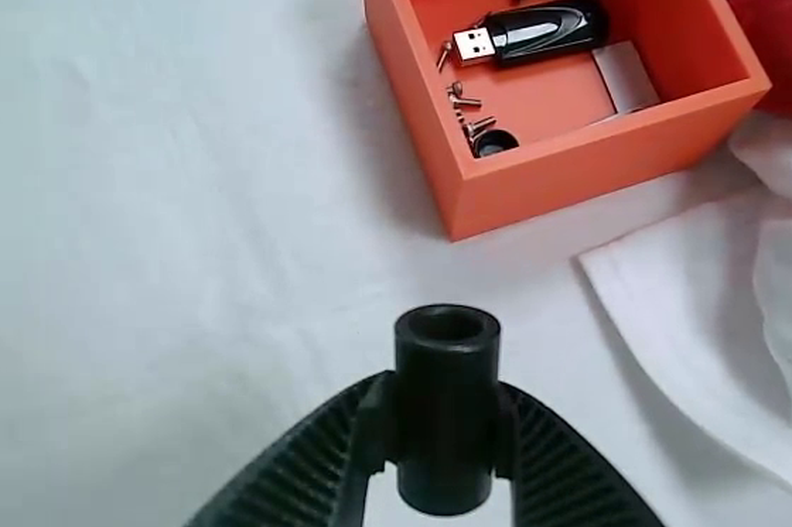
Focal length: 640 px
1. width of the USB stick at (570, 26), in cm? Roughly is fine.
roughly 2 cm
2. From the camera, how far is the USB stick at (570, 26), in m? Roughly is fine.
roughly 0.24 m
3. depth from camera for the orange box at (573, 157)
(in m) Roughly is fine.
roughly 0.20 m
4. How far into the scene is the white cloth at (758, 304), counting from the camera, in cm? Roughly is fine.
roughly 21 cm
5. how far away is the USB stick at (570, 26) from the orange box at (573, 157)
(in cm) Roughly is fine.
roughly 8 cm
